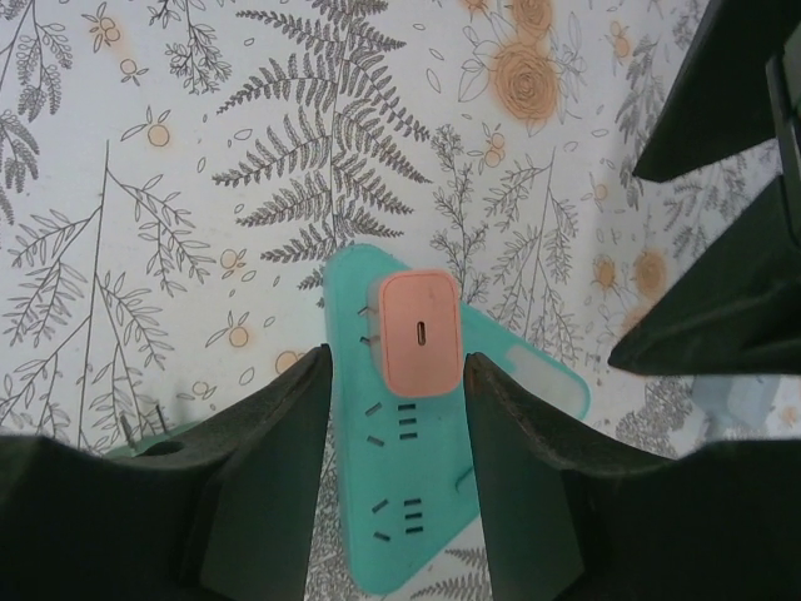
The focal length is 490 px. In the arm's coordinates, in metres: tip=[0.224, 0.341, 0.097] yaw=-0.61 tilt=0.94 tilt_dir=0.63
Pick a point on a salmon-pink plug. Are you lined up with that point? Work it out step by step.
Salmon-pink plug: pixel (422, 332)
Spot straight below the gripper: (379, 356)
Gap right in the image: about 0.014 m
Gap up in the image: about 0.008 m
Image right, in the arm's axes = (cos(yaw), sin(yaw)) = (cos(-0.61), sin(-0.61)) = (0.820, -0.573)
Image up, in the arm's axes = (-sin(yaw), cos(yaw)) = (0.573, 0.820)
Move = gap right * image right + gap up * image up = 0.014 * (0.820, -0.573) + 0.008 * (0.573, 0.820) = (0.016, -0.001) m
Target = tip + move = (0.224, 0.341) + (0.016, -0.001) = (0.240, 0.340) m
Distance to move = sqrt(0.016^2 + (-0.001)^2) = 0.016 m
Lined up (within 0.02 m)? 0.016 < 0.02, so yes
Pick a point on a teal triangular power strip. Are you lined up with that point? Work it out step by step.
Teal triangular power strip: pixel (413, 476)
Spot straight below the gripper: (379, 356)
Gap right in the image: about 0.031 m
Gap up in the image: about -0.056 m
Image right, in the arm's axes = (cos(yaw), sin(yaw)) = (cos(-0.61), sin(-0.61)) = (0.820, -0.573)
Image up, in the arm's axes = (-sin(yaw), cos(yaw)) = (0.573, 0.820)
Move = gap right * image right + gap up * image up = 0.031 * (0.820, -0.573) + (-0.056) * (0.573, 0.820) = (-0.007, -0.064) m
Target = tip + move = (0.224, 0.341) + (-0.007, -0.064) = (0.217, 0.277) m
Distance to move = sqrt((-0.007)^2 + (-0.064)^2) = 0.064 m
Lined up (within 0.02 m)? 0.064 >= 0.02, so no
